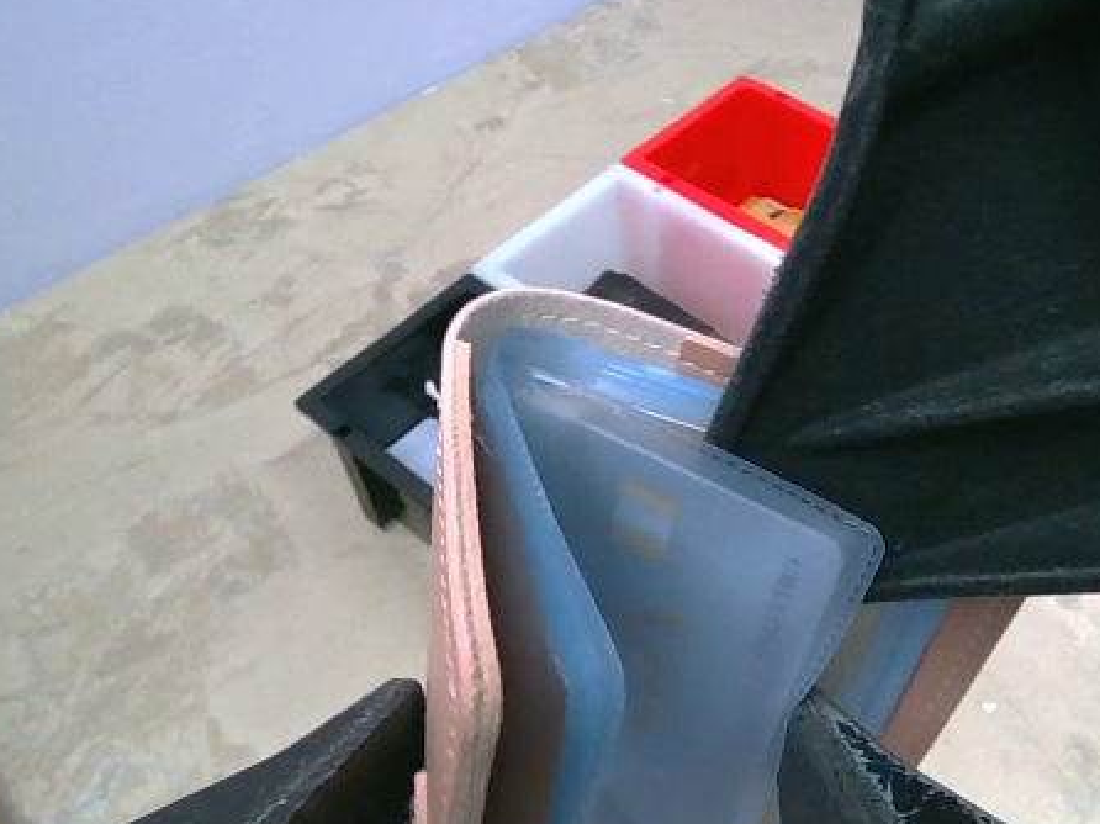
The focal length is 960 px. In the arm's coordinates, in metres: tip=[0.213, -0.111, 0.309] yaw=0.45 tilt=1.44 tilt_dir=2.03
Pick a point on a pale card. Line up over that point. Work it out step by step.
Pale card: pixel (649, 534)
Spot straight below the gripper: (603, 705)
Offset right in the picture ≈ 0.007 m
Offset up in the picture ≈ 0.011 m
Picture right, in the arm's axes = (cos(yaw), sin(yaw)) = (cos(0.45), sin(0.45)) = (0.900, 0.435)
Picture up, in the arm's axes = (-sin(yaw), cos(yaw)) = (-0.435, 0.900)
Move = offset right × picture right + offset up × picture up = 0.007 × (0.900, 0.435) + 0.011 × (-0.435, 0.900) = (0.002, 0.013) m
New position = tip + move = (0.213, -0.111) + (0.002, 0.013) = (0.215, -0.098) m
Length of the move = √(0.002² + 0.013²) = 0.013 m
Lined up before moving (within 0.02 m)? 0.013 < 0.02, so yes
